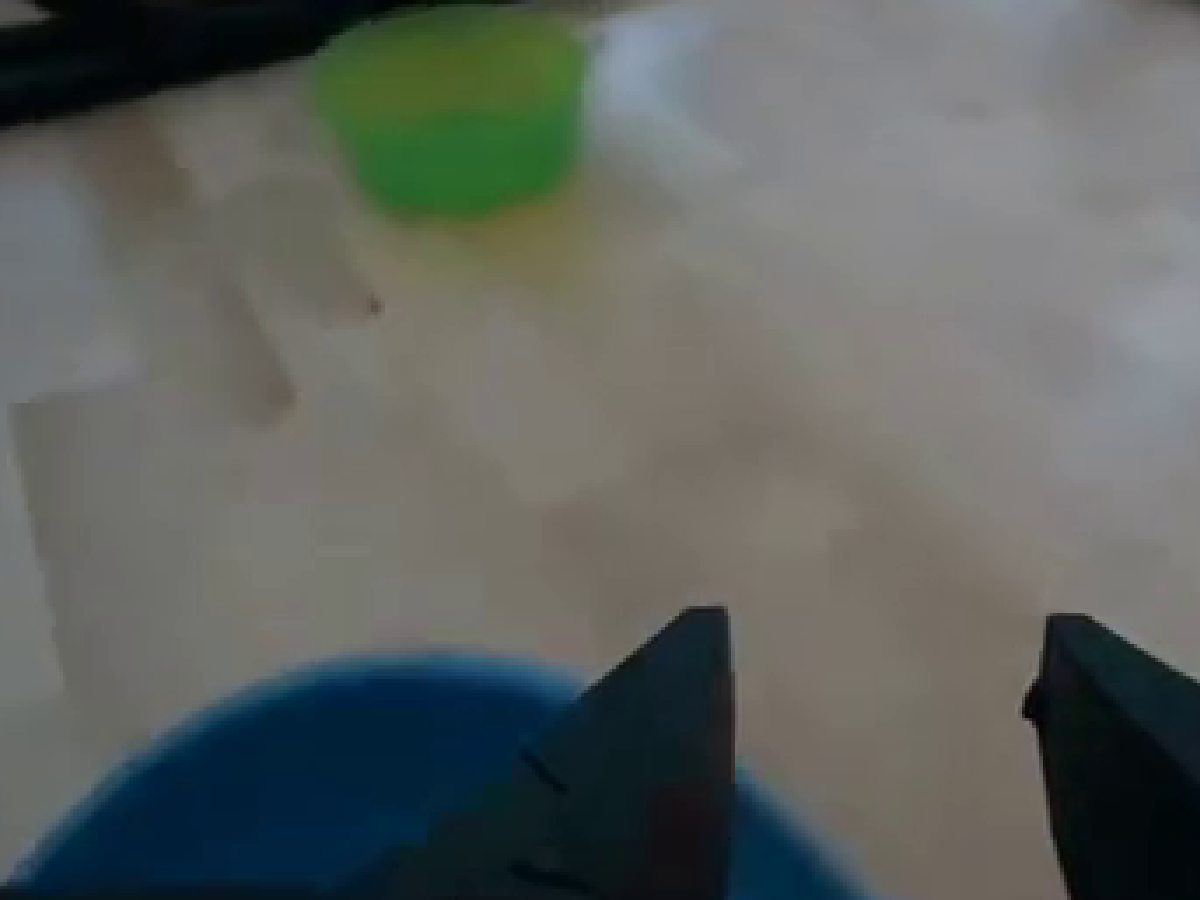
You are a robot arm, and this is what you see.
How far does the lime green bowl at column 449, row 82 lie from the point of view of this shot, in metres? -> Approximately 0.532 m.
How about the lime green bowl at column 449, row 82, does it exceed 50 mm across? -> yes
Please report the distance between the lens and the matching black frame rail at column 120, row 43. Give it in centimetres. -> Depth: 56.1 cm.
